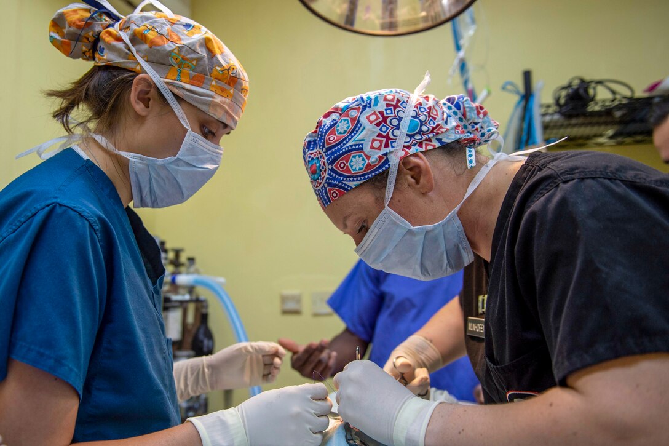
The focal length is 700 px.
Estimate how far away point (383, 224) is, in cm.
94.5
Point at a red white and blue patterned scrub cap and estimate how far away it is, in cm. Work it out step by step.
Position in the image: (379, 131)
Opposite edges: (304, 159), (487, 111)
Span in the image = √((487 - 304)² + (159 - 111)²) = 189 px
True span ≈ 25.2 cm
Depth = focal length × true span / span in the image = 700 × 25.2 / 189 = 93.3 cm
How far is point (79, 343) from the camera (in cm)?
76.9
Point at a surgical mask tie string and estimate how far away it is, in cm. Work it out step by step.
Position in the image: (401, 136)
Opposite edges: (383, 203), (427, 71)
Span in the image = √((427 - 383)² + (203 - 71)²) = 139 px
True span ≈ 18.3 cm
Depth = focal length × true span / span in the image = 700 × 18.3 / 139 = 92.2 cm
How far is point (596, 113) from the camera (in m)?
1.63
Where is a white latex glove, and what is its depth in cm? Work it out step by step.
Position in the image: (229, 369)
Opposite edges: (175, 382), (285, 354)
Span in the image = √((285 - 175)² + (382 - 354)²) = 114 px
True span ≈ 18.7 cm
Depth = focal length × true span / span in the image = 700 × 18.7 / 114 = 114.8 cm
